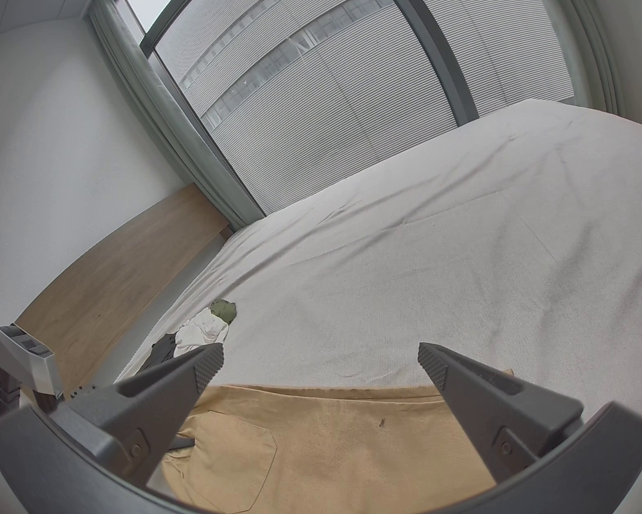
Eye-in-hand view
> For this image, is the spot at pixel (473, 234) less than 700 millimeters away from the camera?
yes
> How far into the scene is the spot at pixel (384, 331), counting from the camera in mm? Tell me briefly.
274 millimeters.
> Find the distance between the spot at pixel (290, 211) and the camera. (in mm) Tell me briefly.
The depth is 1090 millimeters.
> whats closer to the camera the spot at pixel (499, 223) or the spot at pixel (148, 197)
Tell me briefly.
The spot at pixel (499, 223), I think.
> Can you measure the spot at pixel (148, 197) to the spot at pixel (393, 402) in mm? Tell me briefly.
~1472 millimeters
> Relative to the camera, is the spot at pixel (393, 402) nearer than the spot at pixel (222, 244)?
yes
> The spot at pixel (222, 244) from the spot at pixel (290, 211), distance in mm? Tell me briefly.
About 621 millimeters, straight-line.
